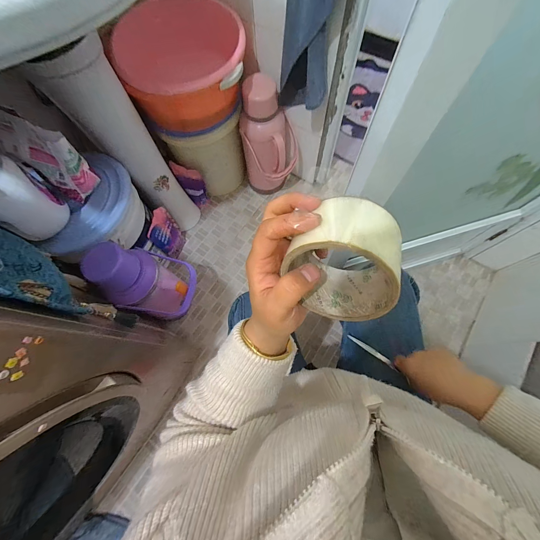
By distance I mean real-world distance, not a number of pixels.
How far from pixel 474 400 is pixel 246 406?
0.295 m

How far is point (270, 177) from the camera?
0.908 m

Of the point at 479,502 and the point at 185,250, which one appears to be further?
the point at 185,250

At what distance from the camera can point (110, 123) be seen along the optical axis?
617 mm

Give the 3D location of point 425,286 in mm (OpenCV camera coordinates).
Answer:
(562, 61, 923)

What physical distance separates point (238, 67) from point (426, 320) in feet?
3.127

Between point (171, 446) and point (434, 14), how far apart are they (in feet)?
1.343

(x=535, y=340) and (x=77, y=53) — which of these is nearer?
(x=77, y=53)

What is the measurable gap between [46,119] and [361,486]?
0.836m

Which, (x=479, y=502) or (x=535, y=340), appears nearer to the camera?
(x=479, y=502)

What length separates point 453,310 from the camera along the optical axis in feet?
2.935

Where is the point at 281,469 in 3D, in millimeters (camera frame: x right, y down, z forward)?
(8, 139, 178)

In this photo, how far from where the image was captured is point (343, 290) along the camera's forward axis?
23.5cm

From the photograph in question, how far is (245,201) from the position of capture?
3.508ft

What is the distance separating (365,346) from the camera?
480mm

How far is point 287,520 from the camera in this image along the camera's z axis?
13.5 centimetres

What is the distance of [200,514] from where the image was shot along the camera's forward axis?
0.166m

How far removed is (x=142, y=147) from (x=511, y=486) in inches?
34.40

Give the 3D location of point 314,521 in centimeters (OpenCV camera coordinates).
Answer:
(2.4, 13.3, 13.5)

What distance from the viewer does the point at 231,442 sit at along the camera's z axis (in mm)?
224

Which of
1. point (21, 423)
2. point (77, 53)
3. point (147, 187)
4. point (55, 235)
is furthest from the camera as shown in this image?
point (147, 187)

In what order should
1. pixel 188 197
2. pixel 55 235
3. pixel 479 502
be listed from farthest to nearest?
pixel 188 197
pixel 55 235
pixel 479 502

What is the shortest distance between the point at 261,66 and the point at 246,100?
11.3cm
